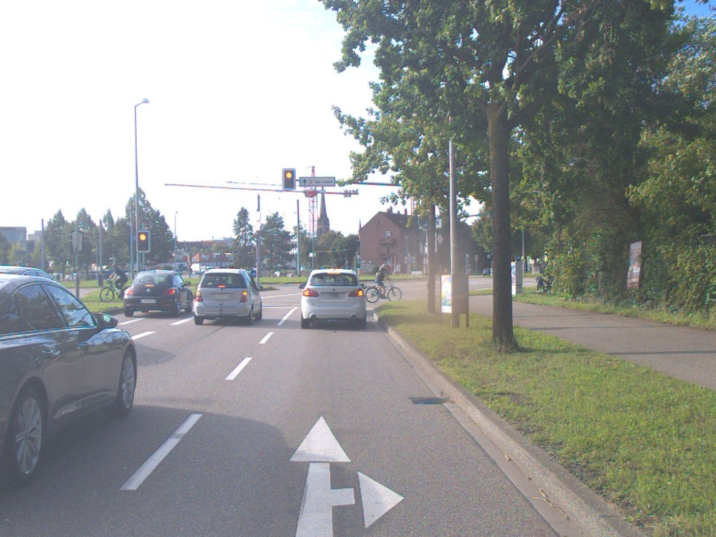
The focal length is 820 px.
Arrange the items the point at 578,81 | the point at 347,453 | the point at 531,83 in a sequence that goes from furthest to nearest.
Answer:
the point at 531,83, the point at 578,81, the point at 347,453

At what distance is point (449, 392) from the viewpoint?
10.8 m

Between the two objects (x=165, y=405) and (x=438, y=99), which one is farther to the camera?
(x=438, y=99)

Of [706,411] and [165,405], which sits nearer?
[706,411]

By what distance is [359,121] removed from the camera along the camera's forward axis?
74.5 feet

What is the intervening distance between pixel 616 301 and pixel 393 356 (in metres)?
10.4

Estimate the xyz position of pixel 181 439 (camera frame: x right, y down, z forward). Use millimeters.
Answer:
(-1651, 1530, 7647)

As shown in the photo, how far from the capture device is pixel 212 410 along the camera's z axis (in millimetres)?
9207

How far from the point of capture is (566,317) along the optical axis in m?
21.7

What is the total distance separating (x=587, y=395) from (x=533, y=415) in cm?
204

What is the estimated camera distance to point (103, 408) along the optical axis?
8.40 metres

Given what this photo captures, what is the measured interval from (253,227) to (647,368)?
45029 mm

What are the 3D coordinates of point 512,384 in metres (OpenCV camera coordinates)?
(1.95, 1.40, 10.40)

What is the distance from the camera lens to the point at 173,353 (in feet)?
50.8

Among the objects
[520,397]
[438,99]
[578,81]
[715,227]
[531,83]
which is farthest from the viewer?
[715,227]

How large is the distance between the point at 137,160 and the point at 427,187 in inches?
1011

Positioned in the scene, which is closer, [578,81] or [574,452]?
[574,452]

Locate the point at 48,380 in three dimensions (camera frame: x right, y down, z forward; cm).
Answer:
(-232, 80, 610)

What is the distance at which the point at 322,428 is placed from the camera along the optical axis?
8270 millimetres

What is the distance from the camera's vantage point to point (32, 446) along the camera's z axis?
580 cm

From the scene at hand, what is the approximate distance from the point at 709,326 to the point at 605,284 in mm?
7891

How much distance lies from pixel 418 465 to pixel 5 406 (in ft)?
10.4

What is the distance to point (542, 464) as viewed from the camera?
620 cm
